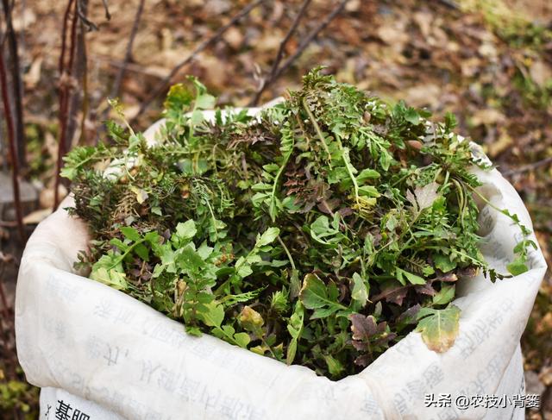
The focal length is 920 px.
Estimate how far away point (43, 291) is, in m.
0.822
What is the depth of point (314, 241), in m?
0.856
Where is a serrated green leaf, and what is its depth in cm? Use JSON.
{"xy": [439, 328], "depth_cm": 78.6}
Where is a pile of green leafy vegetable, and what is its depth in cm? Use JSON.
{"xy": [291, 221], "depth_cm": 87.8}
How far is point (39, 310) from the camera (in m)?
0.827
